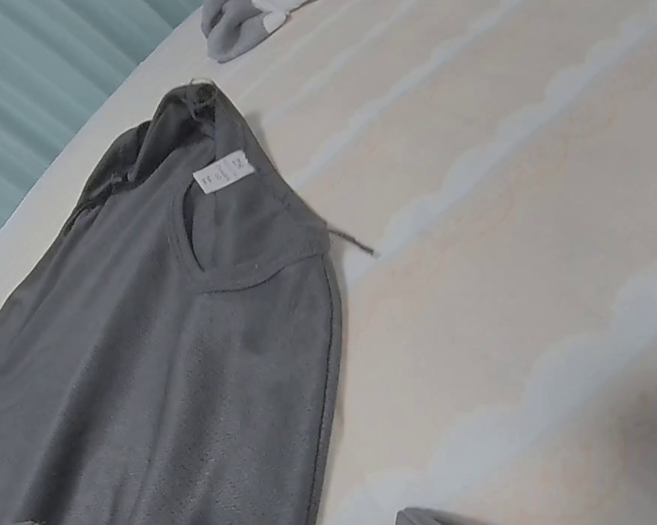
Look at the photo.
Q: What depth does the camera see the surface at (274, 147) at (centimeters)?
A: 23.0 cm from the camera.
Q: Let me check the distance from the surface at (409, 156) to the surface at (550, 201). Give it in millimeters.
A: The distance is about 62 mm.
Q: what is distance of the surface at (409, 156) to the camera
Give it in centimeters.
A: The camera is 16.8 cm from the surface at (409, 156).
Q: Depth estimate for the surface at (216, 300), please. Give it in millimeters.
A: The depth is 161 mm.
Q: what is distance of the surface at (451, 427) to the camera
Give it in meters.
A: Estimated at 0.097 m.
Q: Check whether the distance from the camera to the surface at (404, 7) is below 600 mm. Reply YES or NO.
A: YES
